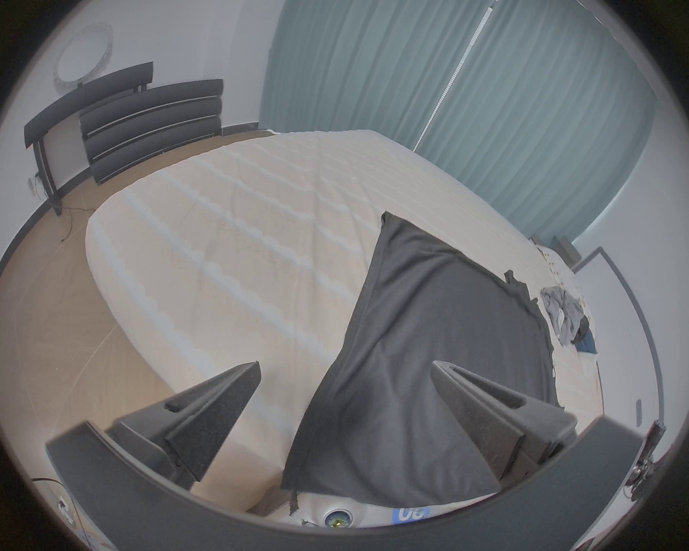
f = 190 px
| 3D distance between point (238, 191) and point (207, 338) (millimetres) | 236 |
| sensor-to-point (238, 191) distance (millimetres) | 266 |
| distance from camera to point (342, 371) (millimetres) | 168 |
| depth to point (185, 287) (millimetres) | 159 |
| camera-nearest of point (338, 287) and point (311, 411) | point (311, 411) |
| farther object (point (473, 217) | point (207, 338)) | point (473, 217) |
